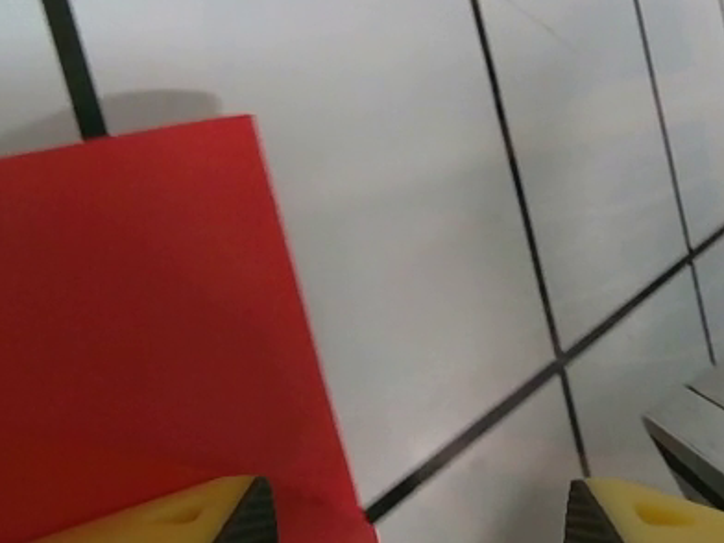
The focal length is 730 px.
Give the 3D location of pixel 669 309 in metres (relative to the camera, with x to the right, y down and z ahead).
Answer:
(0.099, 0.012, 0.230)

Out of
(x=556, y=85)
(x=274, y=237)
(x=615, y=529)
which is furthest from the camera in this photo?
(x=556, y=85)

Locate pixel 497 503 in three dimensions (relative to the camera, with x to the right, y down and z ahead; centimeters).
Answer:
(2.9, 4.9, 15.4)

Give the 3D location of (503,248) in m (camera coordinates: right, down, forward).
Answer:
(0.032, -0.005, 0.165)

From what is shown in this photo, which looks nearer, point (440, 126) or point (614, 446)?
point (440, 126)

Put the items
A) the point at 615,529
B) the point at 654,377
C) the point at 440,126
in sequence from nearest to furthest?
the point at 615,529, the point at 440,126, the point at 654,377

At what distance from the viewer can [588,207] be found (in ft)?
0.645

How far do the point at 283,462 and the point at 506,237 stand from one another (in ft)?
0.271

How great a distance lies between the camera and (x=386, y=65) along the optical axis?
14.2 cm

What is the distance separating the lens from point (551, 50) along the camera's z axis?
0.622 feet

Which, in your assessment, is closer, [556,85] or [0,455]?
[0,455]

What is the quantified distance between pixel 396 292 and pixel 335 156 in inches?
1.10

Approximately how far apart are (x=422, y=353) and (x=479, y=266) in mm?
27

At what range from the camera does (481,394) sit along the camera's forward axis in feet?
0.504

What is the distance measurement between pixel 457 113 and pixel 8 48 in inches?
3.61

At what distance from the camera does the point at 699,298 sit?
0.250m

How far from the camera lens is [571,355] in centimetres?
18.2

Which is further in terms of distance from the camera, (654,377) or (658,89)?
(658,89)

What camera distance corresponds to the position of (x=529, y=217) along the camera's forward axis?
0.174 m

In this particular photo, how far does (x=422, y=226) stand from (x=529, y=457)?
6.0 cm

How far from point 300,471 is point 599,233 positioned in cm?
12.5

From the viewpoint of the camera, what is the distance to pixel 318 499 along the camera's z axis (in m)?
0.110

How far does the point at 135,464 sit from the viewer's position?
91 millimetres
